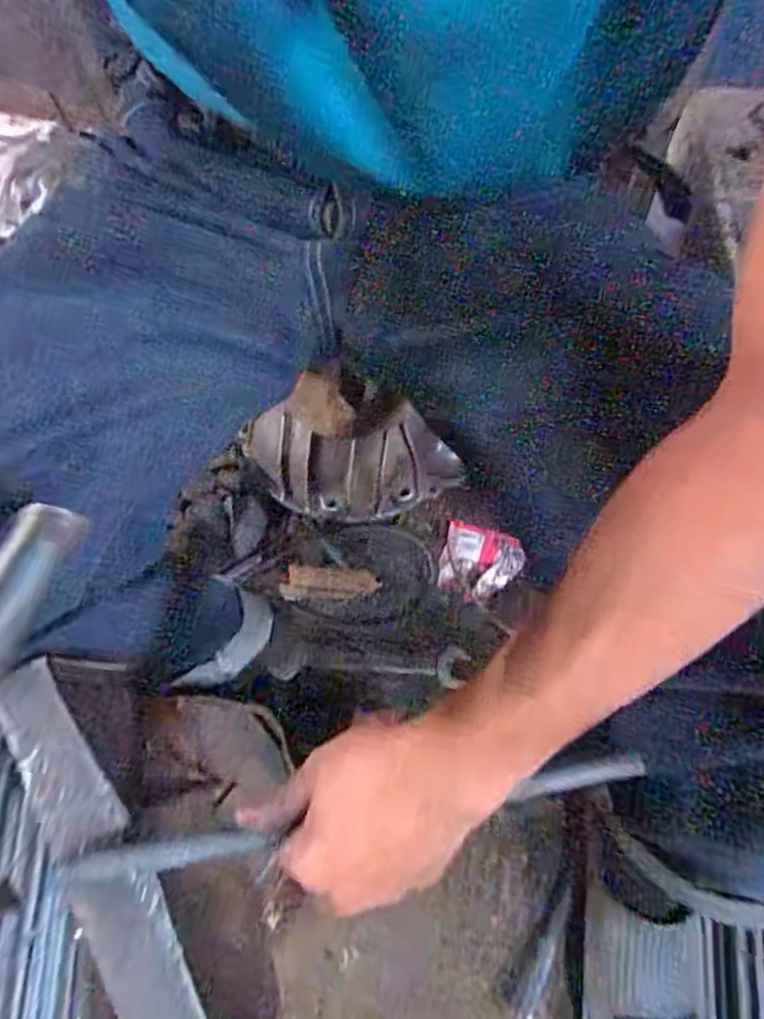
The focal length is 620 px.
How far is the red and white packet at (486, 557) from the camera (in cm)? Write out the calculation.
Edges: (440, 553), (522, 574)
Real size parallel to the image plane ≈ 11.0 cm
Size in the image = sqrt((522 - 440)^2 + (574 - 553)^2) = 85 px
Depth = focal length * real size / size in the image = 620 * 11.0 / 85 = 80.2 cm
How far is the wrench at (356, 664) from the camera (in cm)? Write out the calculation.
Edges: (264, 665), (469, 670)
Real size parallel to the image plane ≈ 24.7 cm
Size in the image = sqrt((469 - 264)^2 + (670 - 665)^2) = 205 px
Depth = focal length * real size / size in the image = 620 * 24.7 / 205 = 74.7 cm
